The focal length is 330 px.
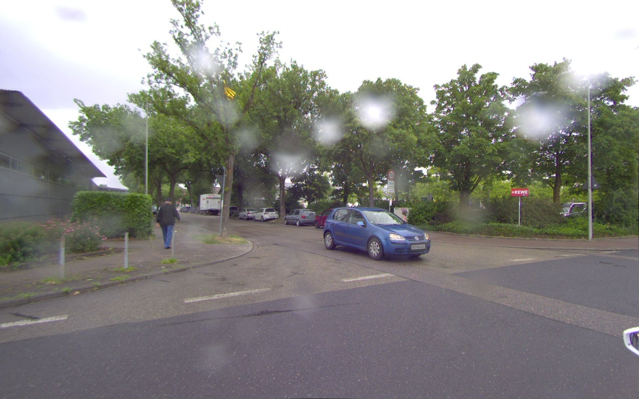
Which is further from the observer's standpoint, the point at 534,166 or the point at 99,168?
the point at 99,168

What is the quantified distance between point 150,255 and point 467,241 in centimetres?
1281

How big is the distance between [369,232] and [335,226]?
1839 millimetres

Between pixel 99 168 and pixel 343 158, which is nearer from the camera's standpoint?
pixel 343 158

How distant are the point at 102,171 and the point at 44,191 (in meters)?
19.9

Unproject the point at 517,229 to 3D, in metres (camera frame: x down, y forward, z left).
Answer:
(1.37, 16.97, -10.11)

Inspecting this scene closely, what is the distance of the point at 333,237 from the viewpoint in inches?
446

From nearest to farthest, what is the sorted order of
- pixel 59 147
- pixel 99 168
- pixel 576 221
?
1. pixel 576 221
2. pixel 59 147
3. pixel 99 168

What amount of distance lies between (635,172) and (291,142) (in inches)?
972

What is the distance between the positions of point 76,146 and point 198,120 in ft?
38.1

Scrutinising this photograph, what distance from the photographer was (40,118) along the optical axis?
14.5 metres

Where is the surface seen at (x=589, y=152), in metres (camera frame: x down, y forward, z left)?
(-2.74, 18.70, -15.27)

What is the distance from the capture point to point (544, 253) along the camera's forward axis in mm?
10799

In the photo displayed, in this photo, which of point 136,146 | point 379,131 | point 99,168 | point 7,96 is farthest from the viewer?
point 99,168

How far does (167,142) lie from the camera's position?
28.7m

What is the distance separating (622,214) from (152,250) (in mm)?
25184

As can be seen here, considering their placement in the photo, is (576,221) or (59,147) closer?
(576,221)

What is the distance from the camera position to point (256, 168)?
4434 centimetres

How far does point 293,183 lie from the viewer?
38.7 metres

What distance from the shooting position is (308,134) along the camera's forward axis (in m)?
30.0

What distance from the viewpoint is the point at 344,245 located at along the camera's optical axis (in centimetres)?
1188

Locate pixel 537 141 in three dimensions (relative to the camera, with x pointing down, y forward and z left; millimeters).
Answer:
(-3918, 22184, -14625)

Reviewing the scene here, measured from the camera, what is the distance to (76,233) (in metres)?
9.22
